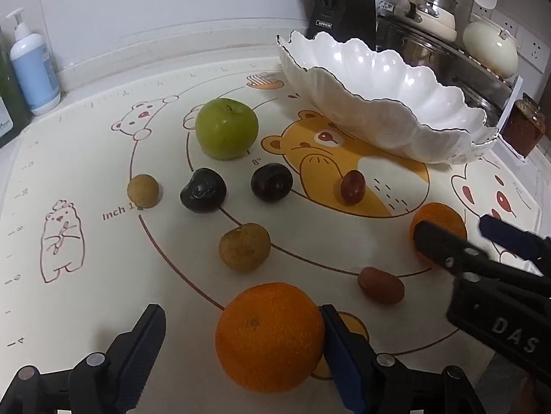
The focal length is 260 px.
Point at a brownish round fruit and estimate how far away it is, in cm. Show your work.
Location: (245, 247)
Endpoints: (223, 261), (268, 234)
Size in the image = √((268 − 223)² + (261 − 234)²) = 52 px
True size ≈ 2.8 cm
Distance from the camera = focal length × true size ÷ size in the image = 260 × 2.8 ÷ 52 = 14.0 cm
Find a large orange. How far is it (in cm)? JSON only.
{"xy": [270, 336], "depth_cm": 9.1}
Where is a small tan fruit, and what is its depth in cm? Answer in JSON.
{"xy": [143, 191], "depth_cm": 16.2}
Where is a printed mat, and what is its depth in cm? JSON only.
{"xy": [31, 190], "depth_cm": 19.0}
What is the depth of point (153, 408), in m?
0.105
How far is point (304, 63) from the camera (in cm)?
28.0
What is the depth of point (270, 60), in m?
0.365
